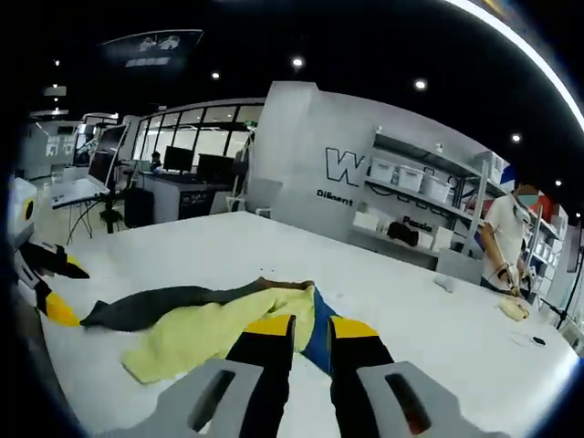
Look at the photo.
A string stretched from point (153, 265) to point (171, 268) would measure 2 in.
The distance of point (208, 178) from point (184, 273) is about 99 in.
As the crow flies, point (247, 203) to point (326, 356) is 94 in.
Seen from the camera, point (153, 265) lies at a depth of 14 in.
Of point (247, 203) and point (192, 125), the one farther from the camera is point (192, 125).
